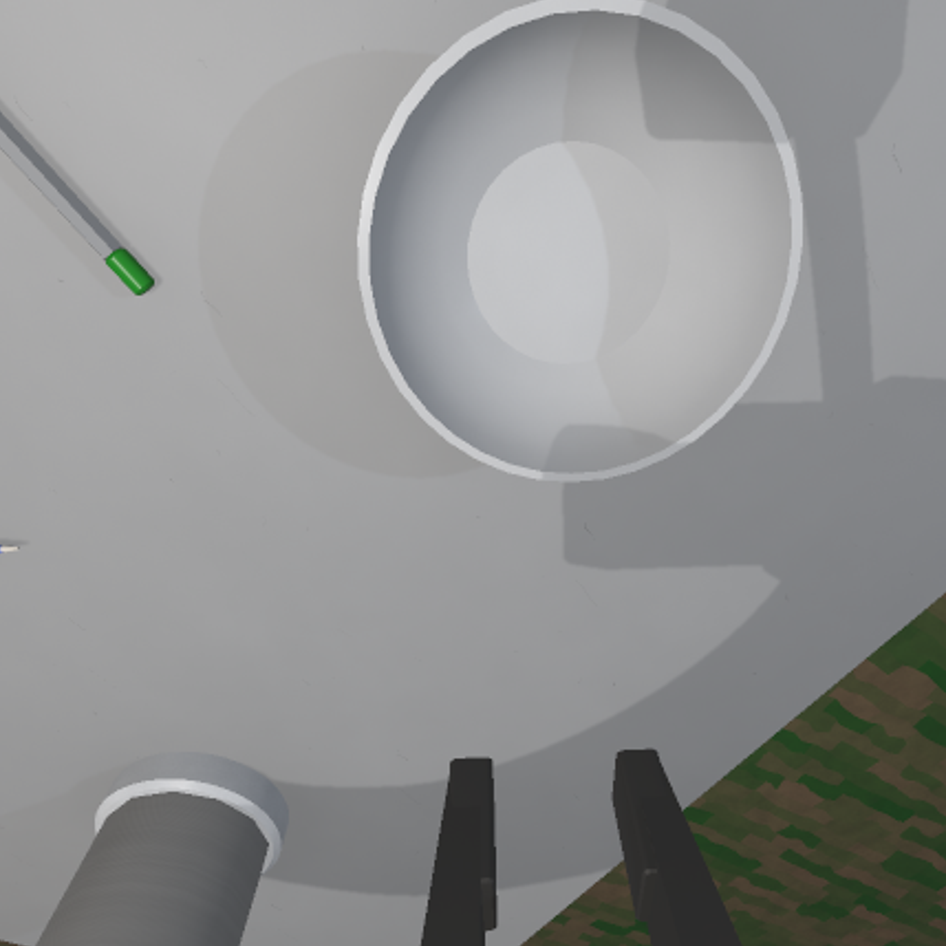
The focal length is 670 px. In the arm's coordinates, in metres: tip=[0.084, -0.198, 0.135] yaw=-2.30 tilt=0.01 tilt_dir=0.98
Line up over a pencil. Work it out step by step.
Pencil: pixel (25, 157)
Where the gripper would land: (521, 462)
Error right in the picture: about -0.140 m
Error up in the picture: about 0.101 m
Picture right, in the arm's axes = (cos(yaw), sin(yaw)) = (cos(-2.30), sin(-2.30)) = (-0.666, -0.746)
Picture up, in the arm's axes = (-sin(yaw), cos(yaw)) = (0.746, -0.666)
Move = error right * picture right + error up * picture up = -0.140 * (-0.666, -0.746) + 0.101 * (0.746, -0.666) = (0.169, 0.037) m
New position = tip + move = (0.084, -0.198) + (0.169, 0.037) = (0.253, -0.161) m
Distance to move = sqrt(0.169^2 + 0.037^2) = 0.173 m
Lined up to begin with (within 0.02 m)? 0.173 >= 0.02, so no
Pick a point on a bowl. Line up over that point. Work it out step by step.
Bowl: pixel (581, 237)
Where the gripper would land: (521, 462)
Error right in the picture: about 0.019 m
Error up in the picture: about 0.078 m
Picture right, in the arm's axes = (cos(yaw), sin(yaw)) = (cos(-2.30), sin(-2.30)) = (-0.666, -0.746)
Picture up, in the arm's axes = (-sin(yaw), cos(yaw)) = (0.746, -0.666)
Move = error right * picture right + error up * picture up = 0.019 * (-0.666, -0.746) + 0.078 * (0.746, -0.666) = (0.046, -0.066) m
New position = tip + move = (0.084, -0.198) + (0.046, -0.066) = (0.130, -0.264) m
Distance to move = sqrt(0.046^2 + (-0.066)^2) = 0.080 m
Lined up to begin with (within 0.02 m)? 0.080 >= 0.02, so no
